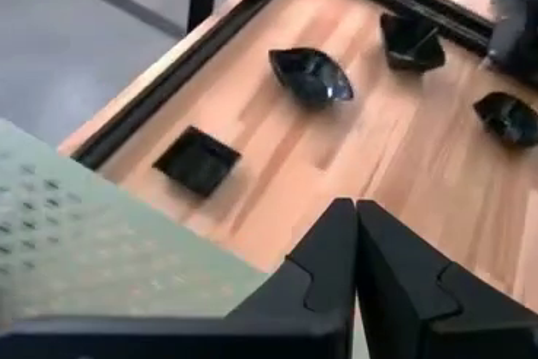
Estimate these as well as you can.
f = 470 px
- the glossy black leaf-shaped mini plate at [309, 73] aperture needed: 8.2cm.
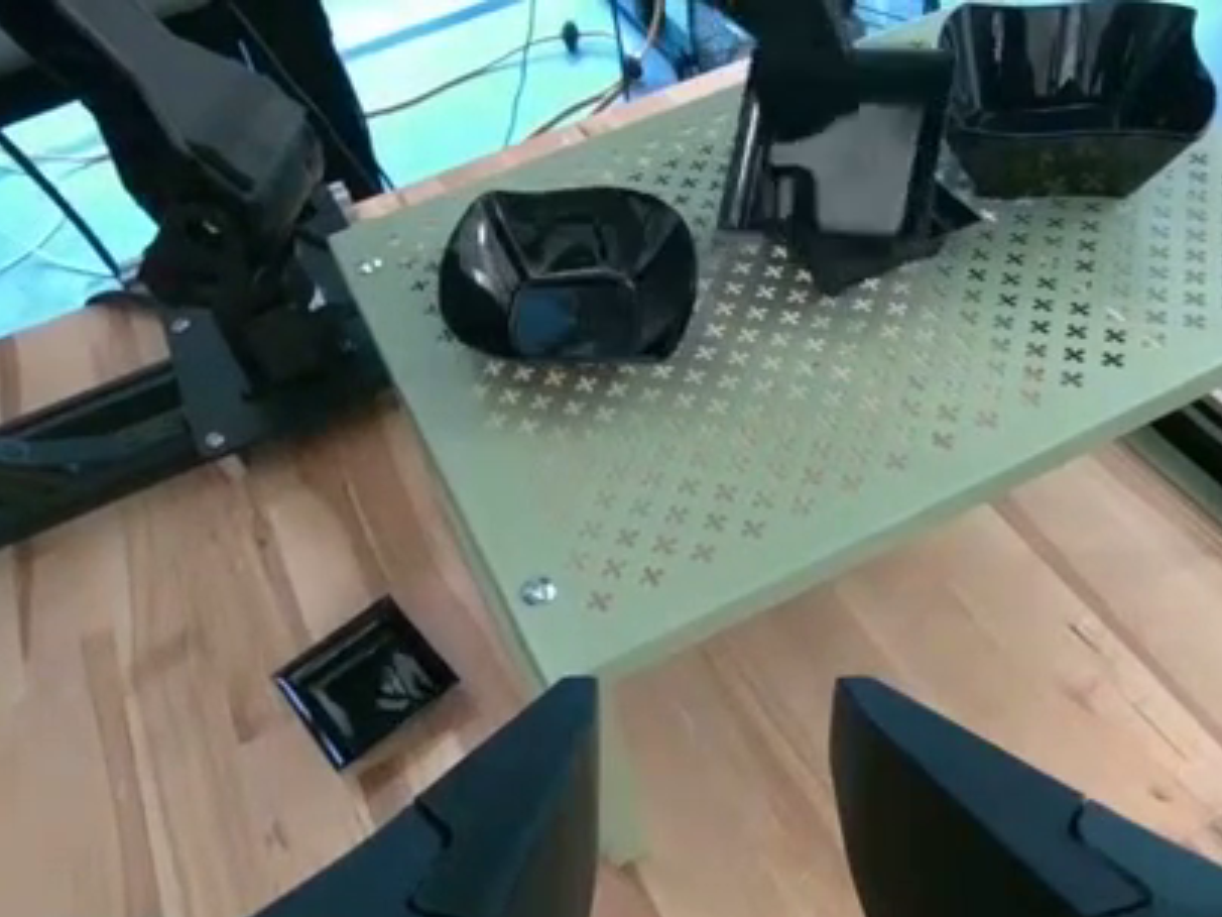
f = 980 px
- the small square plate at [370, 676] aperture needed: 6.1cm.
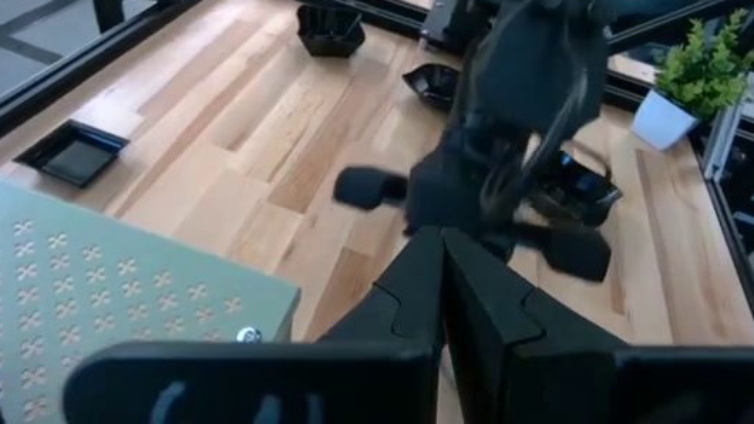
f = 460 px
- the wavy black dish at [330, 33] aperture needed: 8.4cm.
